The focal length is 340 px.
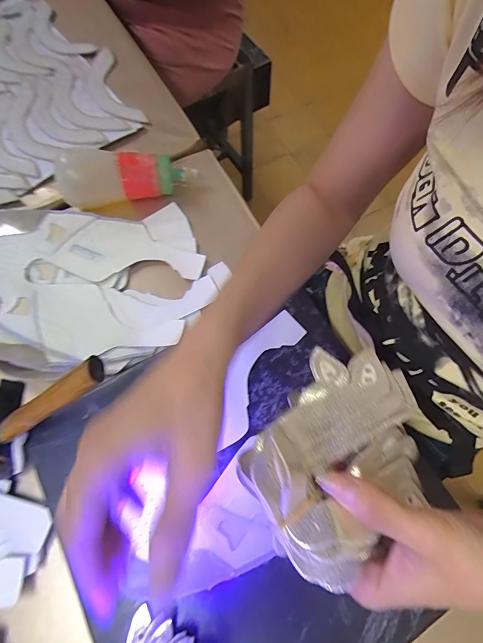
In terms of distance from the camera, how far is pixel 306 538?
17.6 cm

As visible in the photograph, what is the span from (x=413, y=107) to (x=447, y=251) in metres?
0.116

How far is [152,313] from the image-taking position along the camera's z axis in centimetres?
37.2

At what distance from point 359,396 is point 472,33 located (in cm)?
19.8

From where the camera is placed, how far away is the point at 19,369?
1.108 feet

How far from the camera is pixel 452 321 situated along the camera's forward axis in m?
0.208

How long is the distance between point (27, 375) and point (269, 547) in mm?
274

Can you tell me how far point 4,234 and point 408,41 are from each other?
1.345 feet

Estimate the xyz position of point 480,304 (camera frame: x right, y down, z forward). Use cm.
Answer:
(13.1, -0.9, 18.8)

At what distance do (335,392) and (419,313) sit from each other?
0.410 ft

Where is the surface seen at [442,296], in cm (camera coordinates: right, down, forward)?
(12.0, -1.5, 20.5)

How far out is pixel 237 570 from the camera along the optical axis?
269 mm

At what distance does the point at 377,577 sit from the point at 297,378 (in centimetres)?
17.1

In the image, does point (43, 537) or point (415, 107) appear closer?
point (415, 107)

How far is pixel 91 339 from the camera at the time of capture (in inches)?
13.84

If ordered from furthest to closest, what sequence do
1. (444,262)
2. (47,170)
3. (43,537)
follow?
(47,170), (43,537), (444,262)

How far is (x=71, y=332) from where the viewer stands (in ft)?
1.159

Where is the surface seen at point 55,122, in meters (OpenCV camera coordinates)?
(-0.253, -0.271, 0.467)

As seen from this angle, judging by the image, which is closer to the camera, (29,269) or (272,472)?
(272,472)

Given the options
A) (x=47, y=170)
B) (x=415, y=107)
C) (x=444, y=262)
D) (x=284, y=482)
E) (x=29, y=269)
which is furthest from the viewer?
(x=47, y=170)

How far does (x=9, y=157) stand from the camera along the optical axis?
0.444 metres

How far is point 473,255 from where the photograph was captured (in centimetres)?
18.5

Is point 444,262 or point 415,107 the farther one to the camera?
point 415,107
